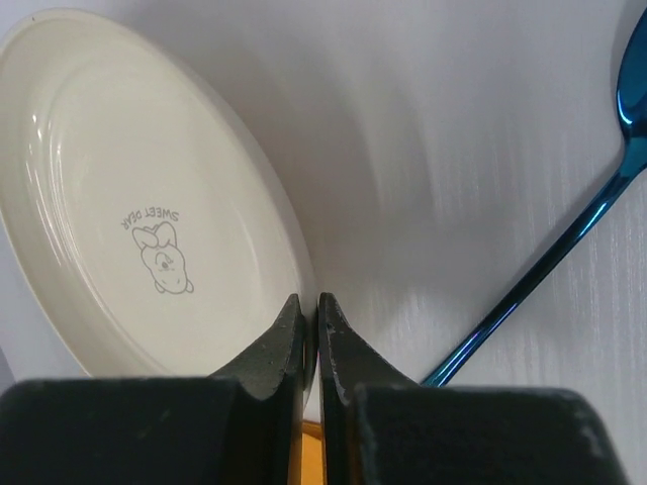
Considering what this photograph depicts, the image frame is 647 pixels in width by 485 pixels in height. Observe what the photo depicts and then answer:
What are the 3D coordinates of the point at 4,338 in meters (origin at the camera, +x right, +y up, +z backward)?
(-0.382, -0.111, -0.468)

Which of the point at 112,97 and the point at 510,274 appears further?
the point at 112,97

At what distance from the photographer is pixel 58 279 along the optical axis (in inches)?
8.96

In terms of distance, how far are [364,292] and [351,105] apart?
69 millimetres

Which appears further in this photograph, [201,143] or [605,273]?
[201,143]

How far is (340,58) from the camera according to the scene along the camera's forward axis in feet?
0.42

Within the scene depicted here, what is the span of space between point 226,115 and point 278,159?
25 millimetres

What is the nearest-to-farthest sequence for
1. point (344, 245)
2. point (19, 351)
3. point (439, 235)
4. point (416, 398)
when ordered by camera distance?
point (416, 398) < point (439, 235) < point (344, 245) < point (19, 351)

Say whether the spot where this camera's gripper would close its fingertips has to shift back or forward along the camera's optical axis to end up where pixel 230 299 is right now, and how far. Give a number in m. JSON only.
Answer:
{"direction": "forward", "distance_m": 0.030}

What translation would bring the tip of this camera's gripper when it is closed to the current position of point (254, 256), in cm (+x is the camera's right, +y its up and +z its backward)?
(-2.5, 1.6, -1.3)

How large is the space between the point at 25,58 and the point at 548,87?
0.658ft

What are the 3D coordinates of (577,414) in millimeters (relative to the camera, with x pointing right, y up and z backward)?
(21, -14, -32)

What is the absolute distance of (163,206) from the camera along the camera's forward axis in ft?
0.58

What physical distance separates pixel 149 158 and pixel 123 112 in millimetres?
21

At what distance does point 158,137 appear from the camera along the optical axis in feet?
0.54

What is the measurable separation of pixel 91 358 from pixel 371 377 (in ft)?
0.71

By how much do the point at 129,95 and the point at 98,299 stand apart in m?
0.13

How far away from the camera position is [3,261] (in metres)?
0.38

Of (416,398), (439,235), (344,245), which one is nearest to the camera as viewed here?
(416,398)

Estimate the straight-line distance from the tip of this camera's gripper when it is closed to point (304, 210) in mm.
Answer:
35

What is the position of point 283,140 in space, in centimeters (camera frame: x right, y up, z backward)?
(-1.5, 4.0, -15.2)

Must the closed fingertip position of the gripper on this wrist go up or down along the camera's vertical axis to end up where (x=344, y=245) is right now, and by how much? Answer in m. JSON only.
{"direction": "up", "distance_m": 0.020}

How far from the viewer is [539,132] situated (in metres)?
0.10

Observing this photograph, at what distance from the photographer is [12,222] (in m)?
0.21

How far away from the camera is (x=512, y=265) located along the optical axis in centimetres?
12.0

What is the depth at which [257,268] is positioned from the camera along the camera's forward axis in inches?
6.46
